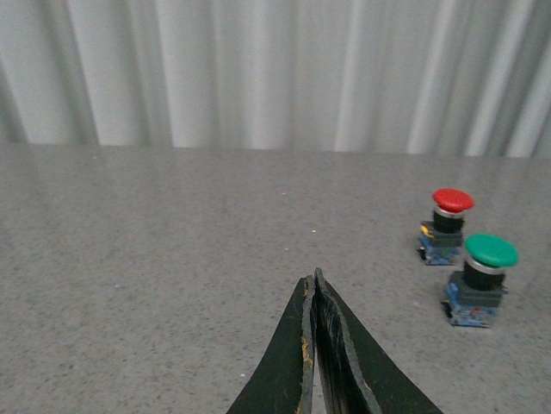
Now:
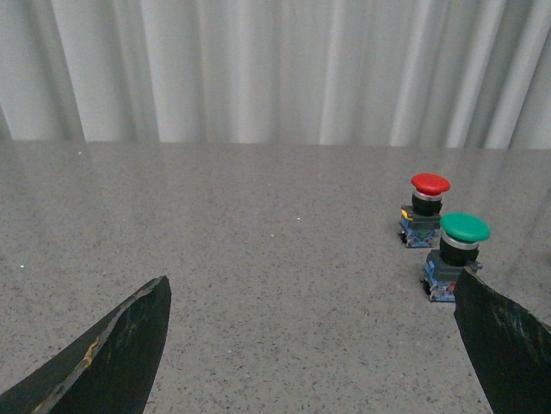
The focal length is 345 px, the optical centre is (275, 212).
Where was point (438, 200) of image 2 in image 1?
[461, 217]
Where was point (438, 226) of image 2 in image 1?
[460, 244]
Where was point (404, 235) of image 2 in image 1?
[423, 251]
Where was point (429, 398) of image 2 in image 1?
out of view
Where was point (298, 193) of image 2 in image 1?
[313, 203]
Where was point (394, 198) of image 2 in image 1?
[412, 210]
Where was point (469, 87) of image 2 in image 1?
[491, 94]
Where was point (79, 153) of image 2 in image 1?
[94, 157]
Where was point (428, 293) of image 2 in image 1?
[449, 316]
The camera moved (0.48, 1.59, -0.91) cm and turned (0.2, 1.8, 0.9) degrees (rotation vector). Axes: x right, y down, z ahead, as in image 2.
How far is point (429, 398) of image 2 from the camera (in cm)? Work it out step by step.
In image 1: out of view, so can't triangulate
Depth by eye: about 22.8 cm
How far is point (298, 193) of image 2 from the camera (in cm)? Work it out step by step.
In image 1: (313, 203)
Lens distortion: small
Corrected for the turn = (313, 203) rotated by (-0.2, -1.8, -0.9) degrees = (302, 204)
Disparity in y = 204 - 193 = 11 px
Pixels from centre = 204 - 212 = -8 px
Depth = (focal length * move down - pixels from centre * move ahead) / disparity = (345 * 1.59 - (-8) * (-0.91)) / 11 = (548.55 - 7.28) / 11 = 541.27 / 11 = 49.2 cm
